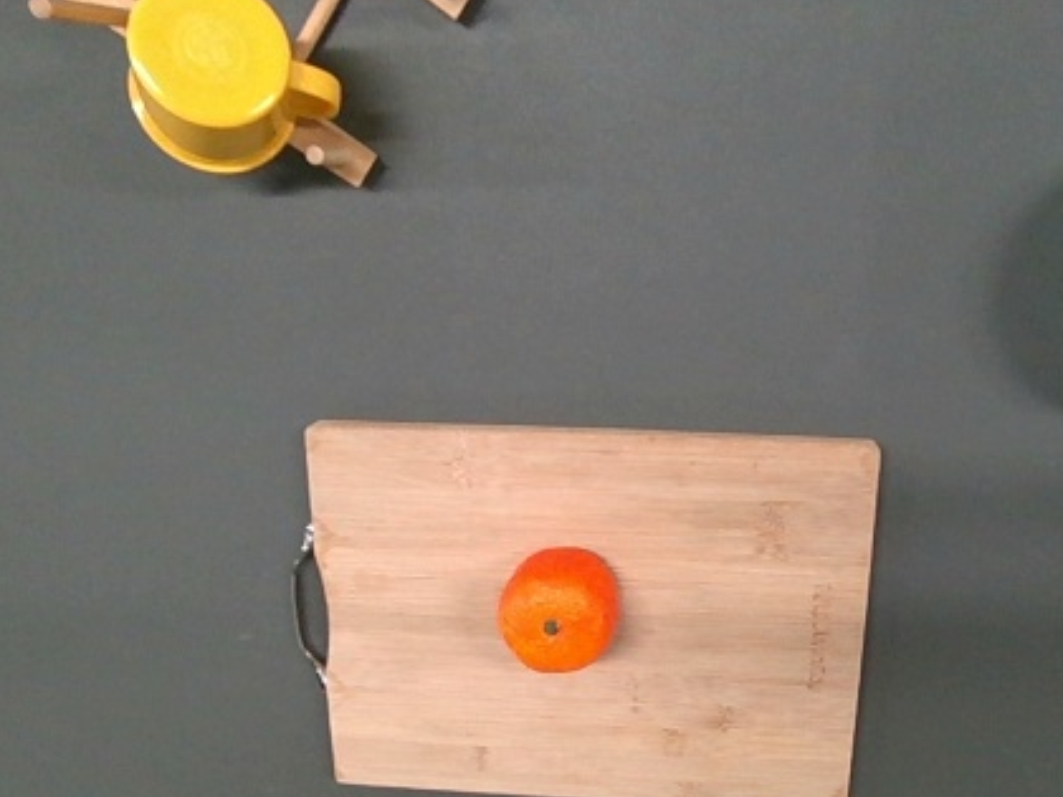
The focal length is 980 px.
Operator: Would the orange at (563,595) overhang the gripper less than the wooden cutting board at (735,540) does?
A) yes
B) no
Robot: A) yes
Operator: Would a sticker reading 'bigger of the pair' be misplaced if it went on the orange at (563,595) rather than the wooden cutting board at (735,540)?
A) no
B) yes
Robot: B) yes
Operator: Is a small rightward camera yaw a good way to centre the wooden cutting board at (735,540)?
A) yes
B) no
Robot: A) yes
